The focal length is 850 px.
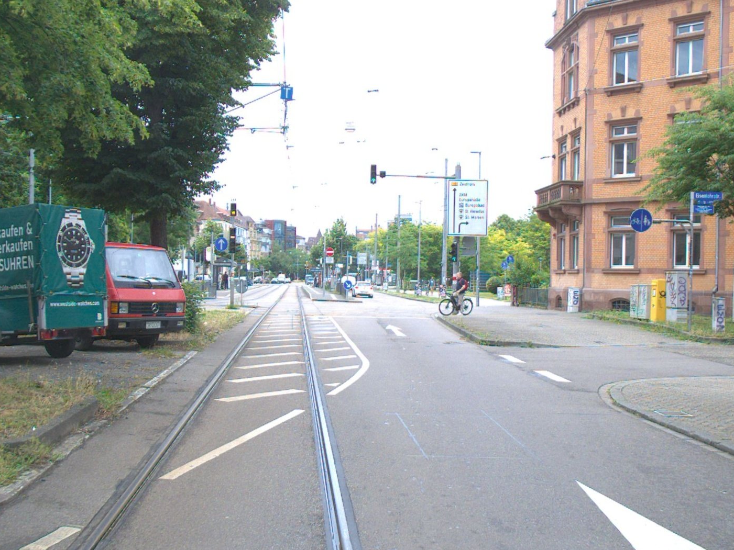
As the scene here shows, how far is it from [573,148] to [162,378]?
30.4 m

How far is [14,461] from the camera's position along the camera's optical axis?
6.34 meters

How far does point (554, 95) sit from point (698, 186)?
63.5 ft

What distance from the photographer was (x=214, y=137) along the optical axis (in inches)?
712

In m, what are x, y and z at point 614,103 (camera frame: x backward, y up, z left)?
(-36.28, 7.02, -10.58)

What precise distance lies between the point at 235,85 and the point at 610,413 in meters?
14.3

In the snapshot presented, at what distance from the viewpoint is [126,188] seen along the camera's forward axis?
1796 cm

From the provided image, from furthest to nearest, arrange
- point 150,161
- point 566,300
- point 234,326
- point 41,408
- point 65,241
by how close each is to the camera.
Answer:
point 566,300, point 234,326, point 150,161, point 65,241, point 41,408

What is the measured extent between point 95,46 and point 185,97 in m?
8.97

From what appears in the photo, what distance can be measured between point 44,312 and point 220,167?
7205 millimetres

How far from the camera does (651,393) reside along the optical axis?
38.6 feet

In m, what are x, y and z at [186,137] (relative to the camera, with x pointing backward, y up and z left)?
(-18.10, 2.80, 3.87)

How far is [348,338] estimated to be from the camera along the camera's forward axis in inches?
819

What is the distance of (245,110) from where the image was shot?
877 inches

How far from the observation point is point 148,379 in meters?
11.8

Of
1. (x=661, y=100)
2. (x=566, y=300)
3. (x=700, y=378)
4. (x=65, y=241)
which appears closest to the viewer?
(x=65, y=241)

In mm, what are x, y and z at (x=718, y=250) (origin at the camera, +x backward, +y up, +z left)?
(-33351, 931, -13791)

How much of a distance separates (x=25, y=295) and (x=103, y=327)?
1327mm

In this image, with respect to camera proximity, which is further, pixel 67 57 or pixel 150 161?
pixel 150 161

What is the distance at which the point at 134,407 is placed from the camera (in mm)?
9632

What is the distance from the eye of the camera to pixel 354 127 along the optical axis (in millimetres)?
39177

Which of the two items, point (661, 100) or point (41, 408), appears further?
point (661, 100)

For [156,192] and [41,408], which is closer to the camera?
[41,408]
